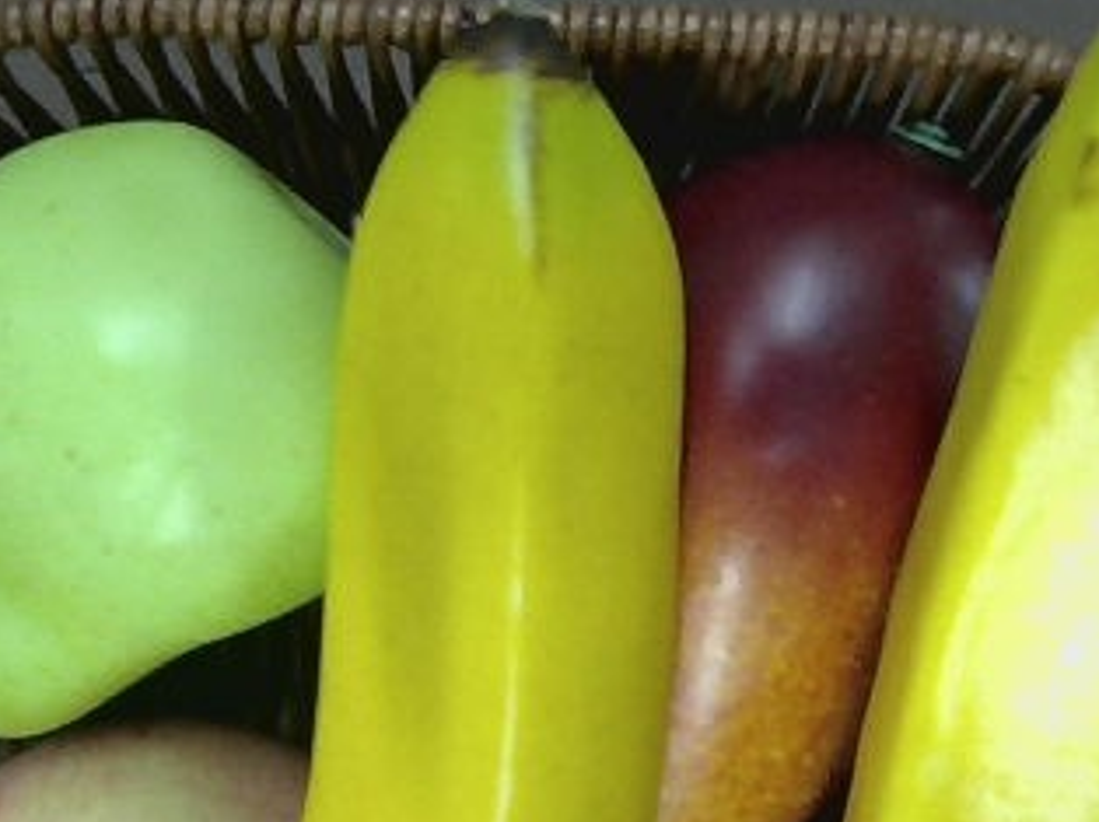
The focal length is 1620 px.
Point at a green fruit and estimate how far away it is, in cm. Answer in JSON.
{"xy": [117, 320], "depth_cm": 18.7}
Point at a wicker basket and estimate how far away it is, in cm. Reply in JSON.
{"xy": [295, 75], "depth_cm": 22.5}
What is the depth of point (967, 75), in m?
0.219
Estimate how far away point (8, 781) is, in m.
0.233
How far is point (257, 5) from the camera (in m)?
0.216
